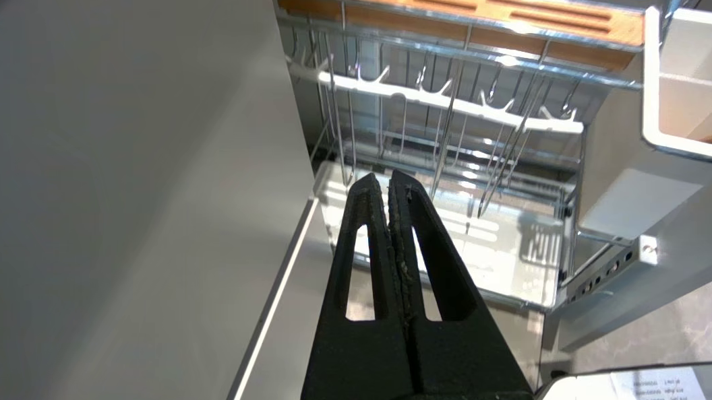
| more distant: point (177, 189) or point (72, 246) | Point (177, 189) |
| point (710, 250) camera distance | 0.40 metres |
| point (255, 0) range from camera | 0.27 metres |
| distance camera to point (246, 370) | 0.40 metres |
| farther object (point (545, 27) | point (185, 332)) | Point (545, 27) |
